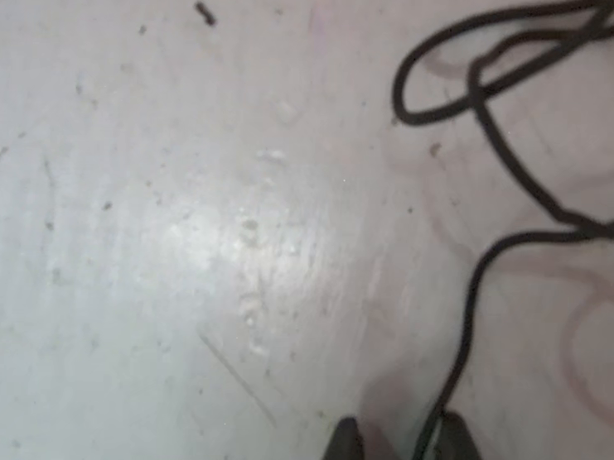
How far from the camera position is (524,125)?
0.082m

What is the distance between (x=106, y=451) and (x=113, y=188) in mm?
49

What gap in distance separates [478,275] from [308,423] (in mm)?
41

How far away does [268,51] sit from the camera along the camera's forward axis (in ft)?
0.298

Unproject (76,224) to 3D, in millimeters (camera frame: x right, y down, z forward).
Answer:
(-41, -2, 110)

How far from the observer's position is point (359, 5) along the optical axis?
84 millimetres

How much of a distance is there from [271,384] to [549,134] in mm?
64

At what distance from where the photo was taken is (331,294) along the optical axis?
0.100 meters

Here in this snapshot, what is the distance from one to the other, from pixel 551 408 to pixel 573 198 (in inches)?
1.34

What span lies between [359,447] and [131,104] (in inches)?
2.56

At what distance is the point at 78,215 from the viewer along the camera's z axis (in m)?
0.110

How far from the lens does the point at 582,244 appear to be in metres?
0.085

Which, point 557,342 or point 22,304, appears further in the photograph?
point 22,304

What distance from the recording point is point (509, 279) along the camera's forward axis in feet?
0.295

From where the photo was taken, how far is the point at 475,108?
3.30 inches

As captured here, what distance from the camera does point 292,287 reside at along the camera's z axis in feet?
0.333

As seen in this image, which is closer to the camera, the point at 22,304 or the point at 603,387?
the point at 603,387

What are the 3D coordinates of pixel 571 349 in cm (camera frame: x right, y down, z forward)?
(4.4, 1.8, 9.0)

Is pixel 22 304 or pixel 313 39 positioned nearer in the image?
pixel 313 39

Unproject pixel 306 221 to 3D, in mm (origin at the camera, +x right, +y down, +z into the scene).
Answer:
(0, -2, 97)
